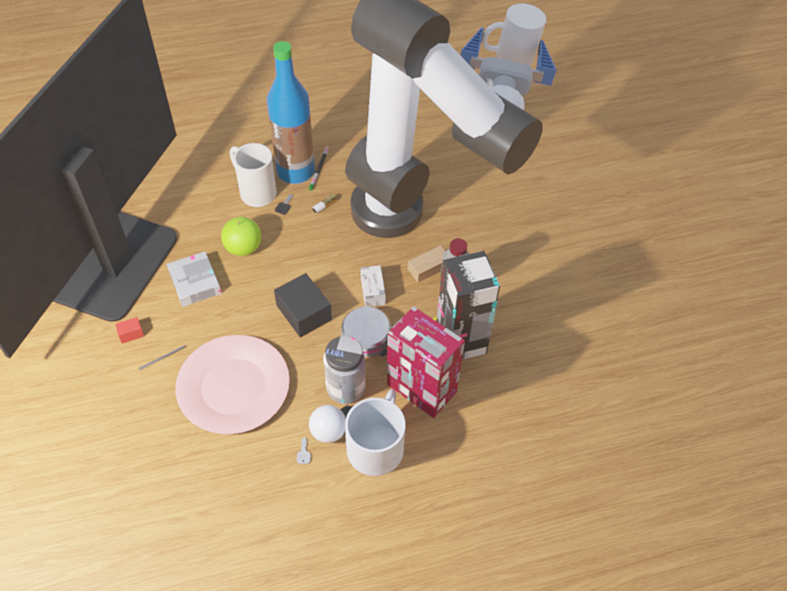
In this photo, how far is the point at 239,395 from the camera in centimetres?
144.8

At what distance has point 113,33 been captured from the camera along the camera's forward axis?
138.1 cm

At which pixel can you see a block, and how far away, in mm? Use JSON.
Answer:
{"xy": [129, 330], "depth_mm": 1488}

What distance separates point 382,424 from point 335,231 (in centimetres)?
41.3

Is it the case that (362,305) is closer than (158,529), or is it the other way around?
(158,529)

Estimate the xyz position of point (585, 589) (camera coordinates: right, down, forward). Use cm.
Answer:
(27.9, 42.7, 127.9)

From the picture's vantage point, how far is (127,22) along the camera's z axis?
4.619 ft

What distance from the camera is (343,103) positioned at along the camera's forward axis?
6.081 ft

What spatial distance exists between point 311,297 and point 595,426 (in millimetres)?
519

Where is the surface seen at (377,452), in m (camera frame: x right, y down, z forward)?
(-0.024, 0.233, 1.306)

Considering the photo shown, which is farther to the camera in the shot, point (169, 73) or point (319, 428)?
point (169, 73)

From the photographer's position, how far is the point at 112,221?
4.925ft

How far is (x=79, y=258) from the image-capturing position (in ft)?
4.886

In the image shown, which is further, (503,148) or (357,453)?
(503,148)

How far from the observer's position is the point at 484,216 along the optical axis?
5.516 feet

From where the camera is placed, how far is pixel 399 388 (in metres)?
1.443

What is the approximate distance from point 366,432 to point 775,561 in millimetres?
644

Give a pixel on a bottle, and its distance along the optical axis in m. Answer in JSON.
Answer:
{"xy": [290, 121], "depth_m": 1.585}

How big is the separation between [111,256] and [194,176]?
0.275 m
